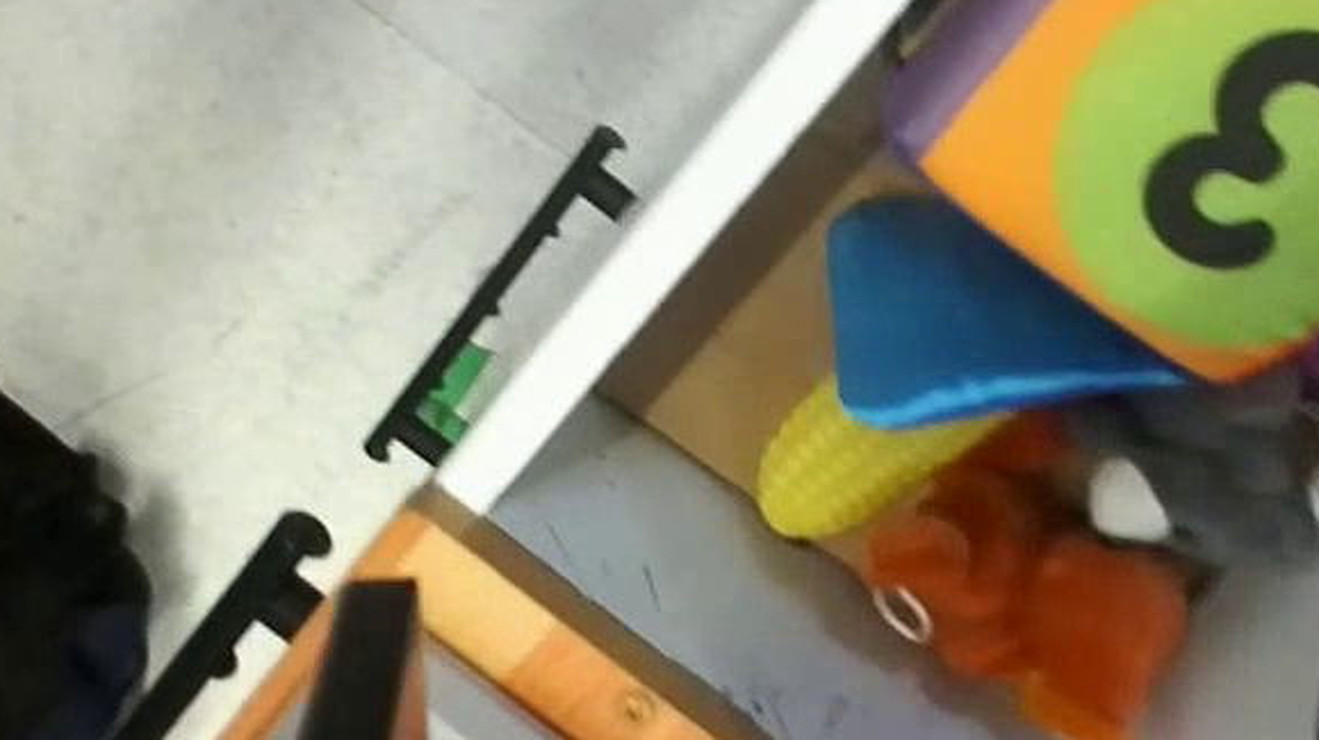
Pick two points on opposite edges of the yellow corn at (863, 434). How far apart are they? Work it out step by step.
Actual size ≈ 3.5 cm
Endpoints: (820, 379), (912, 497)
Size in pixels = sqrt((912 - 820)^2 + (497 - 379)^2) = 150 px
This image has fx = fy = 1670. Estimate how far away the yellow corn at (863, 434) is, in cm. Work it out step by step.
Depth = focal length * actual size / size in pixels = 1670 * 3.5 / 150 = 39.0 cm
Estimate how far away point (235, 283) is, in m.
0.980
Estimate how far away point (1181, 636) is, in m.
0.361
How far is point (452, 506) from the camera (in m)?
0.336
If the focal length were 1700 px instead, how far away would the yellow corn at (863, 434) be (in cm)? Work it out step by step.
Depth = focal length * actual size / size in pixels = 1700 * 3.5 / 150 = 39.7 cm
